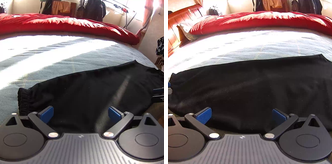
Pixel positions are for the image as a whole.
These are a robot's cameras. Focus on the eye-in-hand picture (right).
Based on this photo, what's the distance between pixel (235,30) and pixel (247,65) in inches? 22.7 inches
please estimate depth for pixel (307,67)
Give it in inches. 10.1 inches
From this vantage point, how far off is pixel (263,111) in inches? 7.5 inches
What distance separates pixel (235,30) from the camera in inches? 28.1 inches
